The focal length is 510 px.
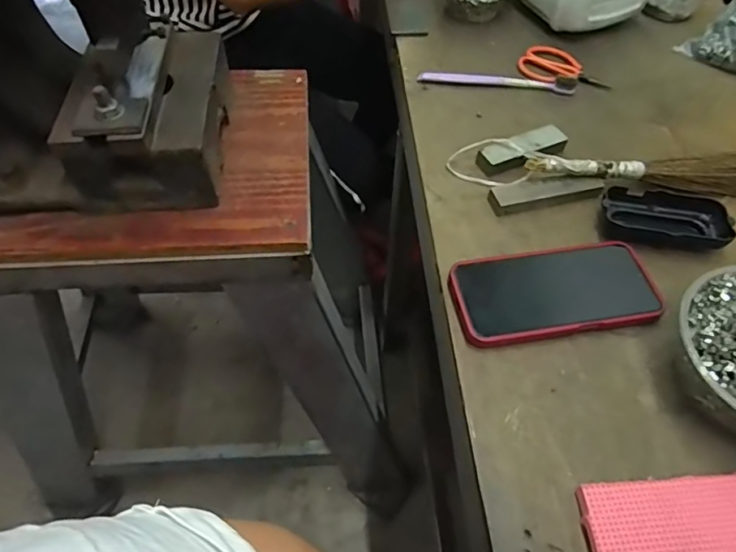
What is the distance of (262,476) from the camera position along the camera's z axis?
1014mm

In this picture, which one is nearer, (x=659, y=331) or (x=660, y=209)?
(x=659, y=331)

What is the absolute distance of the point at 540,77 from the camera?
2.001 feet

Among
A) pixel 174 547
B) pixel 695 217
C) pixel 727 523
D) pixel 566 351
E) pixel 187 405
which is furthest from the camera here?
pixel 187 405

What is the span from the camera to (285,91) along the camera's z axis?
0.653 meters

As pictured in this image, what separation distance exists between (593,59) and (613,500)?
1.762 feet

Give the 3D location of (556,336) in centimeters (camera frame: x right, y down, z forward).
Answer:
(15.0, 4.8, 40.5)

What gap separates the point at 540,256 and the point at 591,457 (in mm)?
168

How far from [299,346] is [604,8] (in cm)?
57.9

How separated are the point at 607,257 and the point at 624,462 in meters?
0.175

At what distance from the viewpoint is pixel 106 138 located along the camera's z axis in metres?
0.446

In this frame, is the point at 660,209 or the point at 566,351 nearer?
the point at 566,351

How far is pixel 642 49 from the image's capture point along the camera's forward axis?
2.169 ft

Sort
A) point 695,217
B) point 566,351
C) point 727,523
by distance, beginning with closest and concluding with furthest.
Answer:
point 727,523
point 566,351
point 695,217

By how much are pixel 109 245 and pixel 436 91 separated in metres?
0.398

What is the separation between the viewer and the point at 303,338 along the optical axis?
62.3cm

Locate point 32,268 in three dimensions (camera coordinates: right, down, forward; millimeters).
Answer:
(-334, -8, 506)

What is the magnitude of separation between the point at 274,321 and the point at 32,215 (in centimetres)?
27.0

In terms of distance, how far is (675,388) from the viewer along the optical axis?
390 mm

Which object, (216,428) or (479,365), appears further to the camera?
(216,428)

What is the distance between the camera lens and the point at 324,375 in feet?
2.308

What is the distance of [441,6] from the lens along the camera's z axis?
0.718 meters

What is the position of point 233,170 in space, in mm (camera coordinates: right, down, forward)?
(-149, -116, 562)
